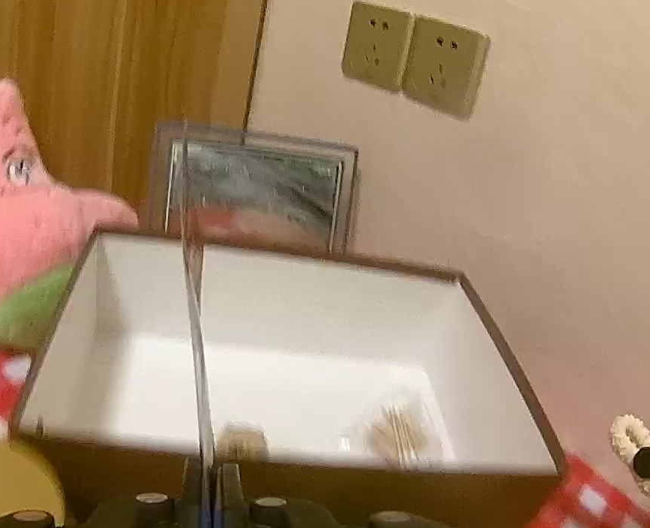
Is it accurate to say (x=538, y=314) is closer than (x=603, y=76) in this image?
No

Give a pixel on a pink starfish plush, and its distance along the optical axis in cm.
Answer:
(4,215), 41.3 cm

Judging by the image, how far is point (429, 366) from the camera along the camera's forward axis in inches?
22.01

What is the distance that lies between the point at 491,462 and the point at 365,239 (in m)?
0.322

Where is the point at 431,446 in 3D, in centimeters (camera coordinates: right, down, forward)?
(9.5, 15.1, 45.3)

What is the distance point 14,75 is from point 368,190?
40.5 cm

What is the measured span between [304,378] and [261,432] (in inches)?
3.62

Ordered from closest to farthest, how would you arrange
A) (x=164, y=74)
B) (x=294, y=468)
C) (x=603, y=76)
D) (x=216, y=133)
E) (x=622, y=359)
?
1. (x=294, y=468)
2. (x=603, y=76)
3. (x=622, y=359)
4. (x=216, y=133)
5. (x=164, y=74)

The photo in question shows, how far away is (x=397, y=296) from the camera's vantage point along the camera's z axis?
20.76 inches

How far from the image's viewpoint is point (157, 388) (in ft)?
1.504

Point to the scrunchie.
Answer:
(630, 435)

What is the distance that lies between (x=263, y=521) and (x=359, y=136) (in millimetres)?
579

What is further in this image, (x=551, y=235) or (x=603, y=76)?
(x=551, y=235)

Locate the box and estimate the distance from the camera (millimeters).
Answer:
[522,380], 404 millimeters

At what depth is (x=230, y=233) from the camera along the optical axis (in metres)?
0.591

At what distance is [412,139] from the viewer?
0.595 m

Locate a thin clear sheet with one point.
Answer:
(197, 327)

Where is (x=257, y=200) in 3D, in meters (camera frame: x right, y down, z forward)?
(-0.071, -0.068, 0.594)

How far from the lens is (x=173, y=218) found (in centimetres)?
57.4

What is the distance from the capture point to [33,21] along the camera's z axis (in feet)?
1.509

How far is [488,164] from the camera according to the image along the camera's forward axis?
542mm
